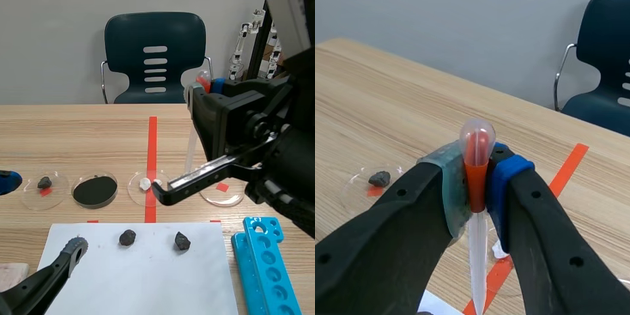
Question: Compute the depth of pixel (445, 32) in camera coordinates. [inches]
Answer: 43.5 in.

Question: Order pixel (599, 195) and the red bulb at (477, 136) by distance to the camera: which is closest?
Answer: The red bulb at (477, 136).

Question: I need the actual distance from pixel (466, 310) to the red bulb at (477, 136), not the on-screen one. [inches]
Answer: 11.7 in.

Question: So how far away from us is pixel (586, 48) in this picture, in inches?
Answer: 38.9 in.

